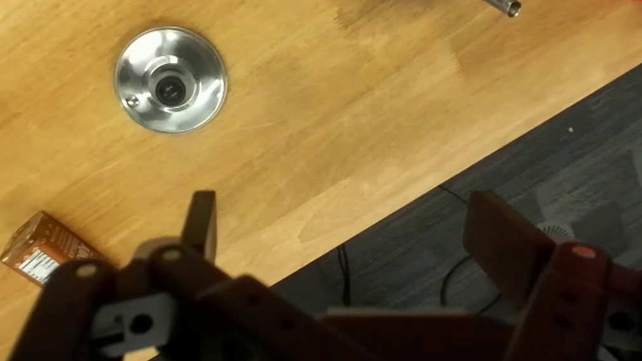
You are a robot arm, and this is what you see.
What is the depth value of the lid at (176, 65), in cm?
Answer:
39.1 cm.
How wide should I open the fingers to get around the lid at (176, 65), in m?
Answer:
0.095 m.
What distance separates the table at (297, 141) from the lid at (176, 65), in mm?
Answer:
139 mm.
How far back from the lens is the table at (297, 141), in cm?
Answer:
45.6 cm.
